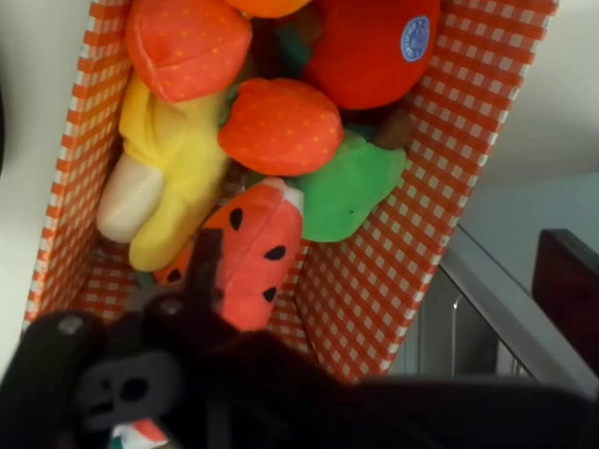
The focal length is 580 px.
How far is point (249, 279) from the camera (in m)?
0.264
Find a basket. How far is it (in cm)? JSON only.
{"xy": [355, 286], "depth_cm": 31.7}
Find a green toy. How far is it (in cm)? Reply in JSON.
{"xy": [355, 180], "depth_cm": 27.7}
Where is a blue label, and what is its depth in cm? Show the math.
Pixel: (415, 38)
Endpoints: (415, 17), (415, 61)
Size in the image = 61 - 17 = 44 px
True size ~ 1.8 cm
Distance from the camera = focal length * true size / size in the image = 580 * 1.8 / 44 = 23.7 cm
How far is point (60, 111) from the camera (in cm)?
31.7
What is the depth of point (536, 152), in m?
0.367
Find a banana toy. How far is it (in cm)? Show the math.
Pixel: (163, 184)
Endpoints: (117, 165), (219, 189)
Size in the image = sqrt((219 - 117)**2 + (189 - 165)**2) = 105 px
True size ~ 5.1 cm
Distance from the camera = focal length * true size / size in the image = 580 * 5.1 / 105 = 28.2 cm
